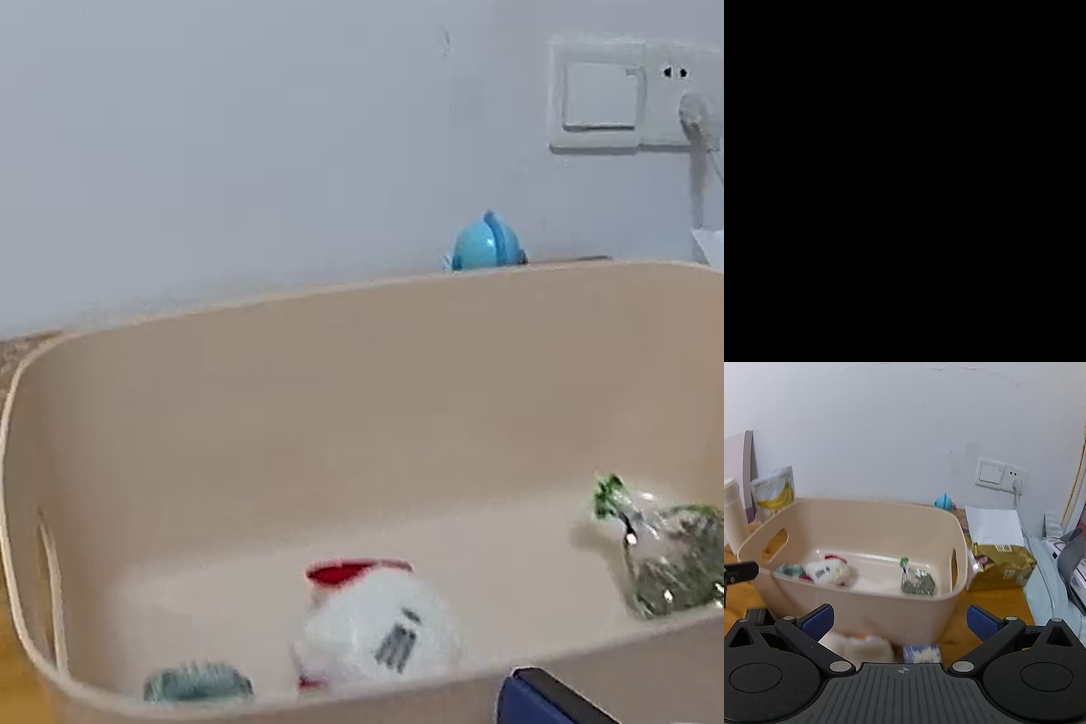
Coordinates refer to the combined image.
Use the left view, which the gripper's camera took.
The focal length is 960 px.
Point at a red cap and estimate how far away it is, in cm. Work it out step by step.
Location: (380, 634)
Endpoints: (300, 633), (451, 611)
Apparent size = sqrt((451 - 300)**2 + (633 - 611)**2) = 153 px
Real size ~ 4.8 cm
Depth = focal length * real size / apparent size = 960 * 4.8 / 153 = 30.1 cm
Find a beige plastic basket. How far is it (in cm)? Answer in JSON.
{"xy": [501, 288], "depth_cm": 37.0}
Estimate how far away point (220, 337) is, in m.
0.355
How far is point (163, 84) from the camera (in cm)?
58.6
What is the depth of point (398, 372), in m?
0.376
